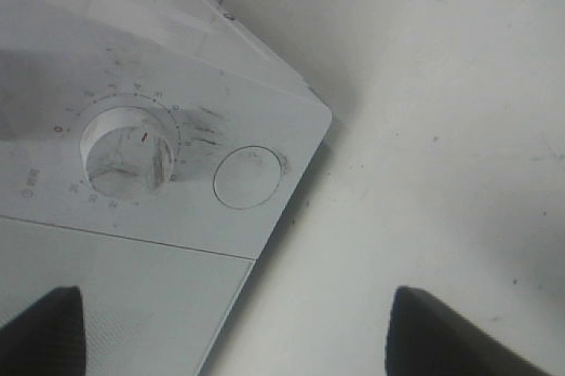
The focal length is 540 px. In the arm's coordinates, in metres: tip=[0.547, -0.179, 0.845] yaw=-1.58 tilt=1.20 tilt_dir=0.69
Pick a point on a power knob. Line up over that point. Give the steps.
Power knob: at (129, 148)
Spot straight below the gripper: (528, 361)
Gap right in the picture ≈ -0.081 m
Gap up in the picture ≈ 0.083 m
Picture right, in the arm's axes = (cos(yaw), sin(yaw)) = (cos(-1.58), sin(-1.58)) = (-0.009, -1.000)
Picture up, in the arm's axes = (-sin(yaw), cos(yaw)) = (1.000, -0.009)
Move = gap right × picture right + gap up × picture up = -0.081 × (-0.009, -1.000) + 0.083 × (1.000, -0.009) = (0.084, 0.080) m
Target = tip + move = (0.547, -0.179) + (0.084, 0.080) = (0.631, -0.099) m
Distance to move = √(0.084² + 0.080²) = 0.116 m
Lined up to begin with (within 0.02 m)? 0.116 ≥ 0.02, so no
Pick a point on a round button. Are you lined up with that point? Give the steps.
Round button: at (249, 175)
Spot straight below the gripper: (528, 361)
Gap right in the picture ≈ -0.094 m
Gap up in the picture ≈ 0.094 m
Picture right, in the arm's axes = (cos(yaw), sin(yaw)) = (cos(-1.58), sin(-1.58)) = (-0.009, -1.000)
Picture up, in the arm's axes = (-sin(yaw), cos(yaw)) = (1.000, -0.009)
Move = gap right × picture right + gap up × picture up = -0.094 × (-0.009, -1.000) + 0.094 × (1.000, -0.009) = (0.095, 0.093) m
Target = tip + move = (0.547, -0.179) + (0.095, 0.093) = (0.642, -0.086) m
Distance to move = √(0.095² + 0.093²) = 0.133 m
Lined up (within 0.02 m)? 0.133 ≥ 0.02, so no
